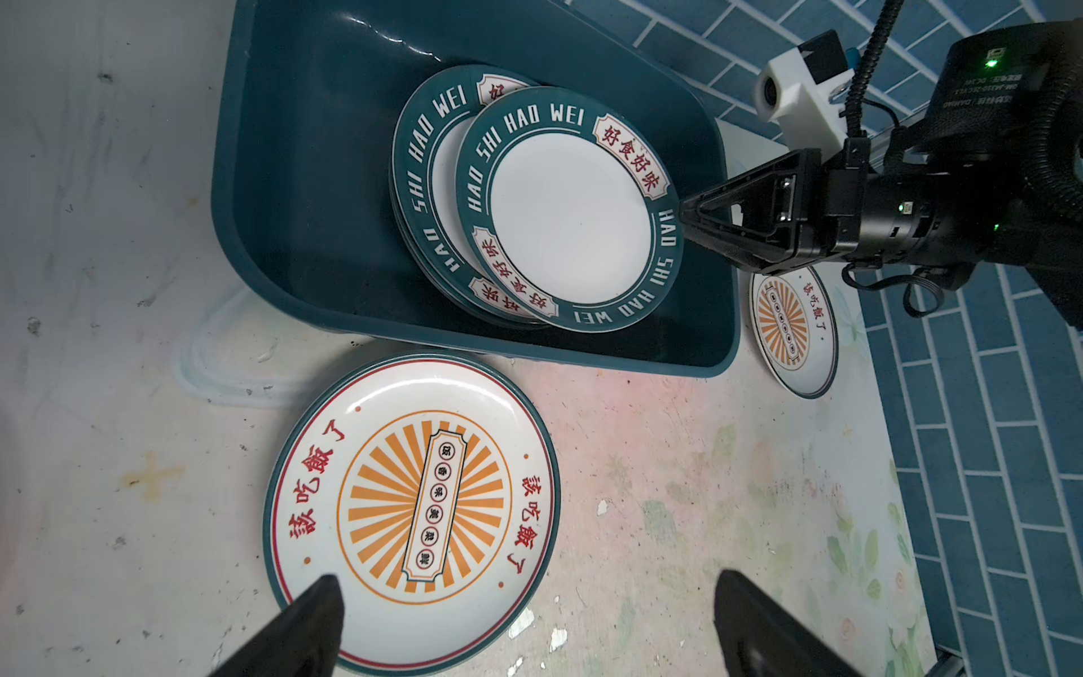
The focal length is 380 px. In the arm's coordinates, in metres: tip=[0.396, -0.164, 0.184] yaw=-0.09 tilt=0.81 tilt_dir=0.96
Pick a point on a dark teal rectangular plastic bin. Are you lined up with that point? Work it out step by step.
Dark teal rectangular plastic bin: at (329, 64)
Where the gripper would land if lowered vertically: (396, 509)
Gap right in the picture ~ -0.066 m
Gap up in the picture ~ 0.277 m
Picture right, in the arm's axes = (cos(yaw), sin(yaw)) = (cos(-0.09), sin(-0.09)) = (0.996, -0.090)
Picture up, in the arm's axes = (-sin(yaw), cos(yaw)) = (0.090, 0.996)
Move = gap right * picture right + gap up * picture up = -0.066 * (0.996, -0.090) + 0.277 * (0.090, 0.996) = (-0.041, 0.282) m
Target = tip + move = (0.396, -0.164) + (-0.041, 0.282) = (0.355, 0.118) m
Length of the move = sqrt((-0.041)**2 + 0.282**2) = 0.285 m
Lined up (within 0.02 m)? 0.285 >= 0.02, so no
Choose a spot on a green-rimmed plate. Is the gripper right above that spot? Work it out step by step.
Green-rimmed plate: at (566, 196)
Where the gripper would land if lowered vertically: (396, 509)
Gap right in the picture ~ 0.101 m
Gap up in the picture ~ 0.213 m
Picture right, in the arm's axes = (cos(yaw), sin(yaw)) = (cos(-0.09), sin(-0.09)) = (0.996, -0.090)
Picture up, in the arm's axes = (-sin(yaw), cos(yaw)) = (0.090, 0.996)
Move = gap right * picture right + gap up * picture up = 0.101 * (0.996, -0.090) + 0.213 * (0.090, 0.996) = (0.120, 0.203) m
Target = tip + move = (0.396, -0.164) + (0.120, 0.203) = (0.516, 0.039) m
Length of the move = sqrt(0.120**2 + 0.203**2) = 0.236 m
Lined up (within 0.02 m)? 0.236 >= 0.02, so no
